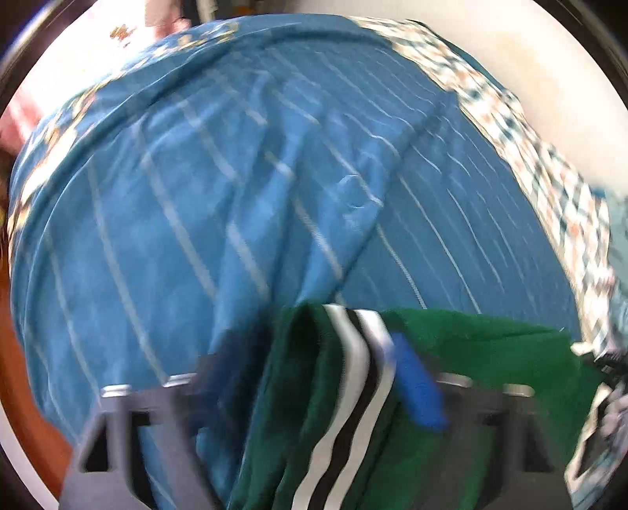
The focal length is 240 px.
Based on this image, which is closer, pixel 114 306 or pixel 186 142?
pixel 114 306

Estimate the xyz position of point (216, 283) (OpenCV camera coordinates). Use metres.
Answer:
(-0.074, 0.011, 0.175)

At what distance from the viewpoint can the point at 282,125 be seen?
0.238 m

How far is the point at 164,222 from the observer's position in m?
0.182

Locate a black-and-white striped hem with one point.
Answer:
[355,392]

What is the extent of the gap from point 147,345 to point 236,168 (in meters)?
0.176

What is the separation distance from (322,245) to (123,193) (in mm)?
210

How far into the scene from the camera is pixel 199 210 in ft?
0.626

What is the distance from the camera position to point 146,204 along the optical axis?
18.4 cm

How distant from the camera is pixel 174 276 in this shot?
171mm

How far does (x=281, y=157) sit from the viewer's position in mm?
222

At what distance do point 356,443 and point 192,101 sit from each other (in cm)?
38.0

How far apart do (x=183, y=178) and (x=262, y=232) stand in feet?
0.337

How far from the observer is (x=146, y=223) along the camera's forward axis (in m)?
0.179

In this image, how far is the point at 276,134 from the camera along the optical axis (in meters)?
0.231

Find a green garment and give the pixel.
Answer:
(482,376)

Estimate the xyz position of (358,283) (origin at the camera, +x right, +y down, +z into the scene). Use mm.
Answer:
(37, 12, 195)

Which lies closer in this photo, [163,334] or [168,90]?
[163,334]

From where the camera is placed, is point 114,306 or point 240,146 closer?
point 114,306
